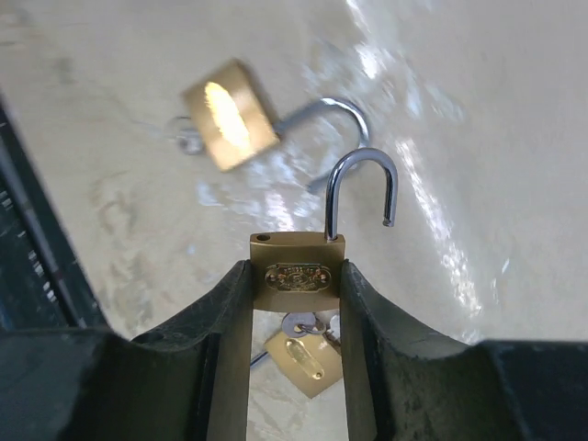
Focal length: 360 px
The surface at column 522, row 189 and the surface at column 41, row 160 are 385 mm apart.
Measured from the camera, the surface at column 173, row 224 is 296 mm away.
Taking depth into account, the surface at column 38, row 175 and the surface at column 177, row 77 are 162 mm apart.
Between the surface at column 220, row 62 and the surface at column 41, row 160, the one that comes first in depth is the surface at column 220, row 62.
